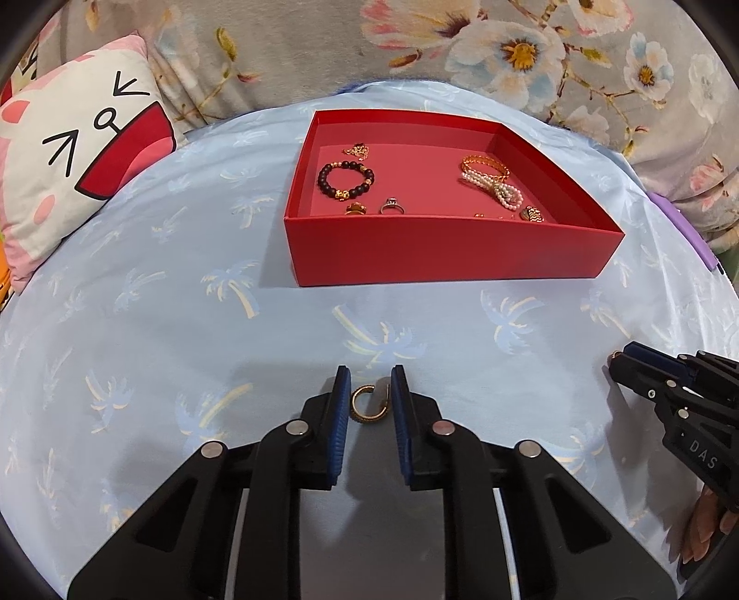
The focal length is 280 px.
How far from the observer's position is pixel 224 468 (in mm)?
56

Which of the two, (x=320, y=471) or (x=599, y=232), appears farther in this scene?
(x=599, y=232)

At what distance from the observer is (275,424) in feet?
0.368

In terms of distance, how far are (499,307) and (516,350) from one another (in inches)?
1.19

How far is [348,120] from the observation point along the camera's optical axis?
0.942ft

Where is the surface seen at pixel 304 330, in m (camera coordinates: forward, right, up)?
(0.146, -0.034, -0.016)

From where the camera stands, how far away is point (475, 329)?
150 millimetres

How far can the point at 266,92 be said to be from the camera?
36.1 centimetres

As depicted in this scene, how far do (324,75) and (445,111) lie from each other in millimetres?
206

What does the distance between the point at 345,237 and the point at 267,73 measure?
0.417 m

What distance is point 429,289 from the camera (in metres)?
0.168

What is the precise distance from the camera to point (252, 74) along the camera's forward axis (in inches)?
12.81

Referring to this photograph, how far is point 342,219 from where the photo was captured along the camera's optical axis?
0.429 feet

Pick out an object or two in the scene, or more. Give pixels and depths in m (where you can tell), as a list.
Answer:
- dark bead bracelet [345, 181]
- cat-face pillow [79, 148]
- red box [444, 249]: 0.150 m
- gold bangle [485, 167]
- gold hoop earring [365, 406]
- flowered blanket [508, 51]

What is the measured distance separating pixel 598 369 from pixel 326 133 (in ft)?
1.153

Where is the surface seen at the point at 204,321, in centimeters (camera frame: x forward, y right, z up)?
(14.6, -9.7, -1.3)

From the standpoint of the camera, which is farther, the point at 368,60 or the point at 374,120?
the point at 368,60
